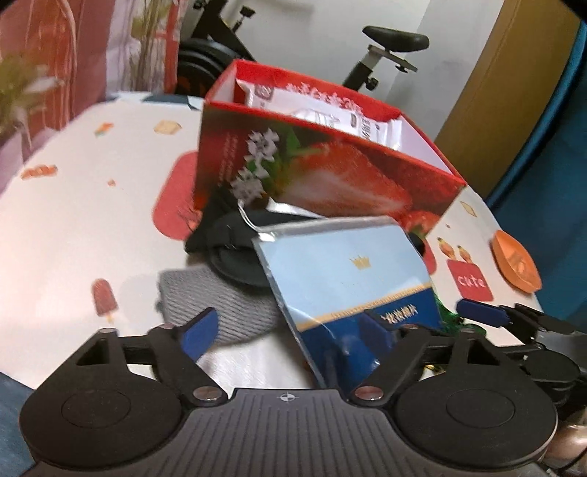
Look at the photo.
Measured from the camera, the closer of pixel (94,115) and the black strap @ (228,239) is the black strap @ (228,239).
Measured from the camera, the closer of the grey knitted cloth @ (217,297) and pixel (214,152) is the grey knitted cloth @ (217,297).
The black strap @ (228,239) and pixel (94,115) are 42.9 cm apart.
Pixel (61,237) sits 21.1 cm from the camera.
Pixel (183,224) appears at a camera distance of 27.5 cm.
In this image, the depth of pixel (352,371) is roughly 17.3 cm.
